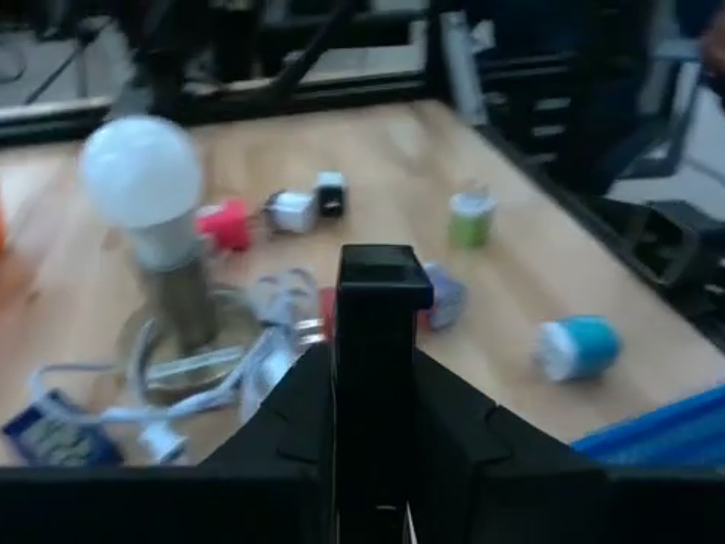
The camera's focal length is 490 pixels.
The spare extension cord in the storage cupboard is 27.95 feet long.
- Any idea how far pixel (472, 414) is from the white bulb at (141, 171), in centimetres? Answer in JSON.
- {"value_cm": 20.3}
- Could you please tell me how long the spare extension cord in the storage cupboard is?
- The spare extension cord is 27.95 feet long.
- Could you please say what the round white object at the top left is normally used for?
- Giving light
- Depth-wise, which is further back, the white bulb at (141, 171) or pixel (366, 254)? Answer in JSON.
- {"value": "white bulb at (141, 171)"}
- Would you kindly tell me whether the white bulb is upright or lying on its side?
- The white bulb is upright.
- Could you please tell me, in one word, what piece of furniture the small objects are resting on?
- Table
